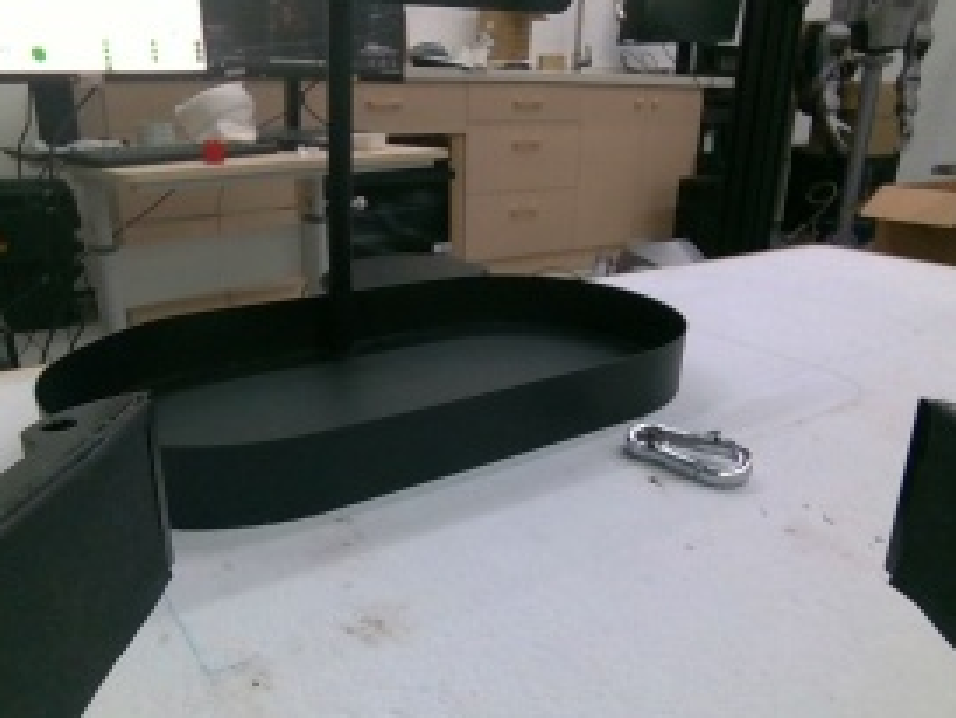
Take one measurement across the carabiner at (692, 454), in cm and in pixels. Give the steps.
Actual size ≈ 4.7 cm
Edge pixels: (624, 441), (751, 466)
Apparent size = √((751 - 624)² + (466 - 441)²) = 129 px
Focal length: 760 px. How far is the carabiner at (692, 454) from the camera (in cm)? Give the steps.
Depth = focal length · actual size / apparent size = 760 · 4.7 / 129 = 27.7 cm
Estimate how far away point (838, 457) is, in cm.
29.9
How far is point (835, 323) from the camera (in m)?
0.47
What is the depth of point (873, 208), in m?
2.12
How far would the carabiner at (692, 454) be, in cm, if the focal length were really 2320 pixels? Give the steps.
Depth = focal length · actual size / apparent size = 2320 · 4.7 / 129 = 84.5 cm
